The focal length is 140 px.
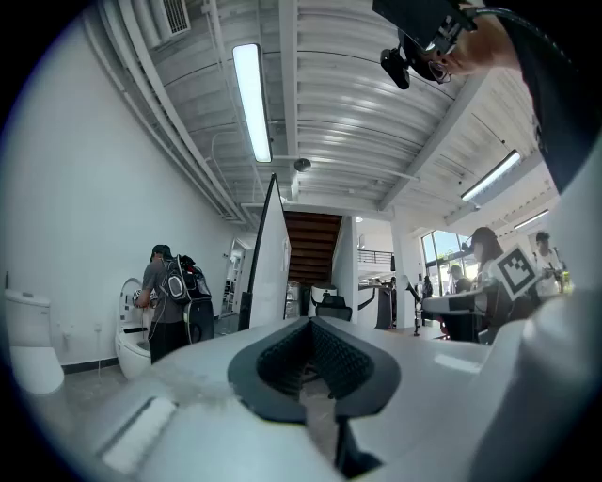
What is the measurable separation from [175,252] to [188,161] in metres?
1.374

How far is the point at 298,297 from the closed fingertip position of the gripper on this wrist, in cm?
295.3

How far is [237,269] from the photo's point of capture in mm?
3811

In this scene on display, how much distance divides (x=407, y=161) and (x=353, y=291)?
2.158 m

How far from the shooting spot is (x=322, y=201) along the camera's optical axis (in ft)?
8.108

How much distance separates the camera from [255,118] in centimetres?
102.0

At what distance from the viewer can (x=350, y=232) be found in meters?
2.633

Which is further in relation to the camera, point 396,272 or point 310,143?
point 396,272

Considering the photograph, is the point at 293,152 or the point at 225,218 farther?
the point at 225,218

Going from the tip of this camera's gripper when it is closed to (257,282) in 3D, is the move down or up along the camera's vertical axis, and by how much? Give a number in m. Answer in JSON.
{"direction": "down", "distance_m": 0.109}

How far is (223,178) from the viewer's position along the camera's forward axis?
2041mm

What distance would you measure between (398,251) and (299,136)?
2456 millimetres

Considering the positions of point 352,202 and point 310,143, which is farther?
point 352,202

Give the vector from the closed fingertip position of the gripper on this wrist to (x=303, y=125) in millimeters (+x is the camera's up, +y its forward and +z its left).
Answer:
(1432, 1268, 17)

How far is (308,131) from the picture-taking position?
144.4 centimetres

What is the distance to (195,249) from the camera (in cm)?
224.3

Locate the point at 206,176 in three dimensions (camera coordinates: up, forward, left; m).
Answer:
(1.037, 1.819, 1.504)

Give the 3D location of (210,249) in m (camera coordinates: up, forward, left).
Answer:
(-0.112, 2.692, 1.988)

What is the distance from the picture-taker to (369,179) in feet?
6.715

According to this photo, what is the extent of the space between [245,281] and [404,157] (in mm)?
4283

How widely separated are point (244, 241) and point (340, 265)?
2.730 meters

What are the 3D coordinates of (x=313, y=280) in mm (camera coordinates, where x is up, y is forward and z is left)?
(-999, 3820, -262)

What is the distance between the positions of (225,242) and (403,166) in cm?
393.5

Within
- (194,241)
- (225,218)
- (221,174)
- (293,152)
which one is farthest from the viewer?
(225,218)

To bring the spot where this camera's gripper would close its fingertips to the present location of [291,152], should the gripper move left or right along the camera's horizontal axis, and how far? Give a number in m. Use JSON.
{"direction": "left", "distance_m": 0.167}

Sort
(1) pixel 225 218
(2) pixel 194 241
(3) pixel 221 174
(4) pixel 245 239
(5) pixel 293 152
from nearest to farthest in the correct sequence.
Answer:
(5) pixel 293 152, (3) pixel 221 174, (2) pixel 194 241, (1) pixel 225 218, (4) pixel 245 239

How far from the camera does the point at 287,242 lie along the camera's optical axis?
1.408 m
